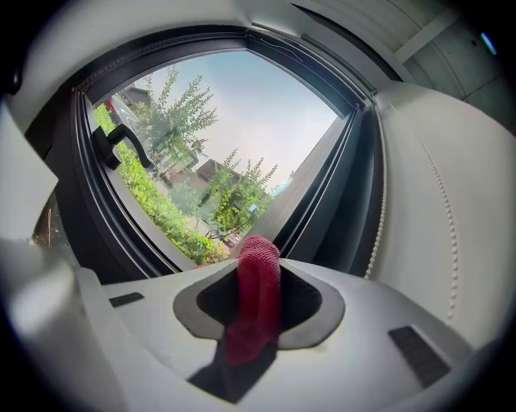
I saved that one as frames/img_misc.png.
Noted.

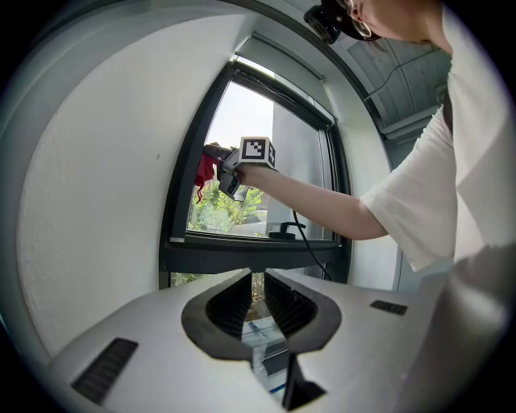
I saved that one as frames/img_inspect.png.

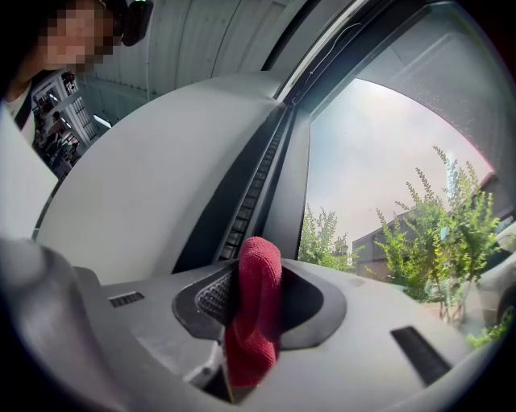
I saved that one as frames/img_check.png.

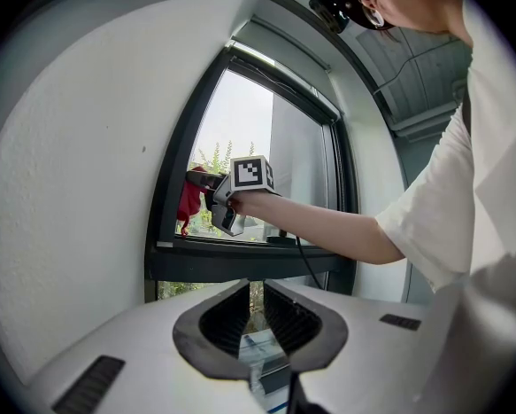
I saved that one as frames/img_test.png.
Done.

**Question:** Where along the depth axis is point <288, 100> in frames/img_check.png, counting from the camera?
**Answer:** 14.1 in

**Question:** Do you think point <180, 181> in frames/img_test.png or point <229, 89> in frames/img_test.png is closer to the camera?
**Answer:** Point <180, 181> in frames/img_test.png

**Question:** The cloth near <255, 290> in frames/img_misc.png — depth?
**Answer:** 2.9 in

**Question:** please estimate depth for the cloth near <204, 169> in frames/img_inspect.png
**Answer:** 12.5 in

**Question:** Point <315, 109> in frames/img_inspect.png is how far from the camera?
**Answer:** 22.4 in

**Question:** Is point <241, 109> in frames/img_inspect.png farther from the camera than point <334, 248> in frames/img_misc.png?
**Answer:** Yes

